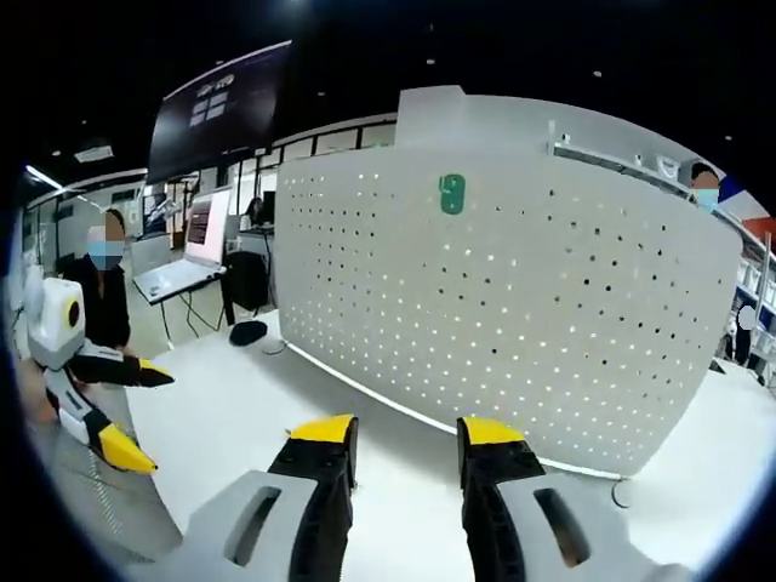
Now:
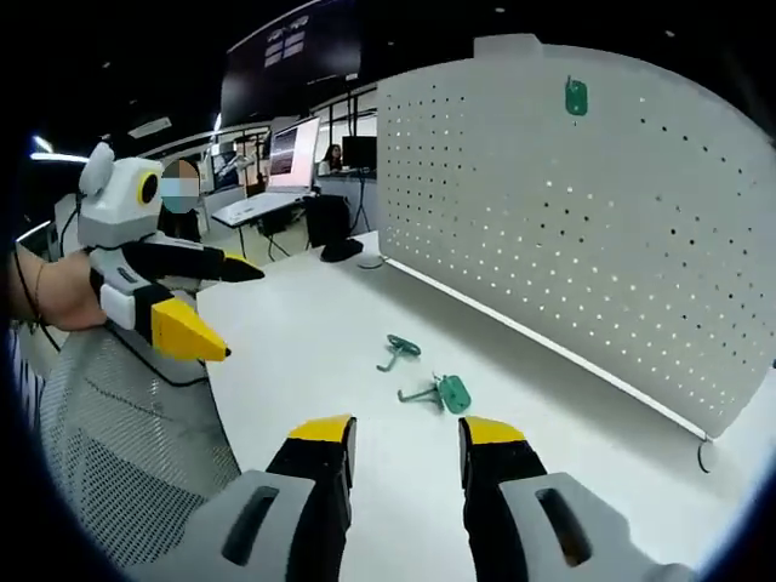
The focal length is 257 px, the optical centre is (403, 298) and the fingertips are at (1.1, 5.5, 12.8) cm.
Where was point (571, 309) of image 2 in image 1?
[473, 388]
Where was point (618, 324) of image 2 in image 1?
[524, 396]
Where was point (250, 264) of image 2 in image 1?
[162, 371]
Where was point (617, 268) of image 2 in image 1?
[514, 351]
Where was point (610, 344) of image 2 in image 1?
[518, 415]
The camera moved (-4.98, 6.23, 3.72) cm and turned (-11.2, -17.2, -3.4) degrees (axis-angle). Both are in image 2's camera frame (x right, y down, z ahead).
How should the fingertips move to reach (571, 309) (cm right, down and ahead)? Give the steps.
Same point in image 1: (473, 388)
Lens distortion: too large to triangulate
Depth by eye: about 26.8 cm
Right of the camera: about 20.7 cm
Down from the camera: about 1.4 cm
From the fingertips = (right, down, depth) - fingertips = (20.7, 1.4, 26.8) - (1.1, 5.5, 12.8) = (19.6, -4.1, 14.0) cm
Would the fingertips close on that exact spot? no
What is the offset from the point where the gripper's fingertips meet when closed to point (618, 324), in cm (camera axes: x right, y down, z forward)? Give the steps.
Same point in image 1: (524, 396)
Lens distortion: too large to triangulate
Depth by eye: about 22.1 cm
Right of the camera: about 25.2 cm
Down from the camera: about 3.0 cm
From the fingertips = (right, down, depth) - fingertips = (25.2, 3.0, 22.1) - (1.1, 5.5, 12.8) = (24.1, -2.5, 9.3) cm
Would the fingertips close on that exact spot? no
